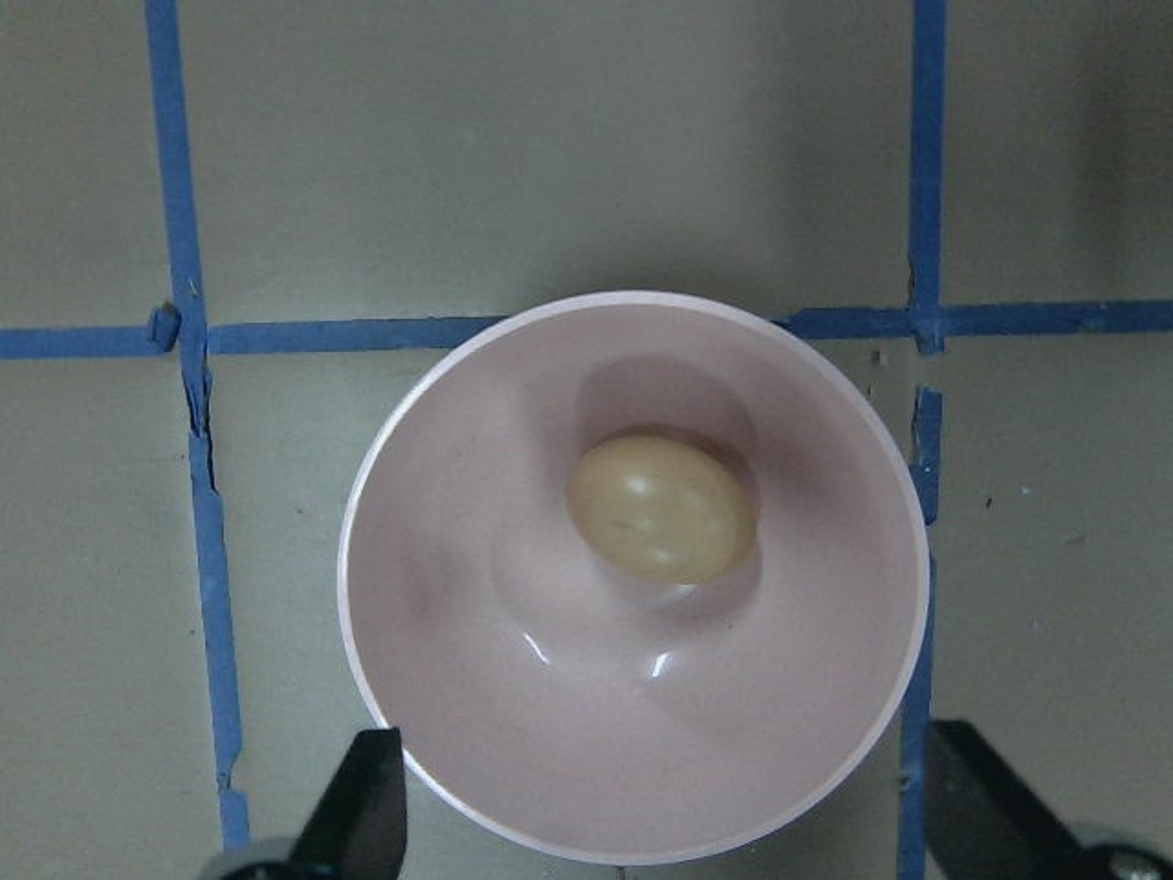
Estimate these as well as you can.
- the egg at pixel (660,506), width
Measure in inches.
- 2.2 in.
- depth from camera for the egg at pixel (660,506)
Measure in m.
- 0.238 m.
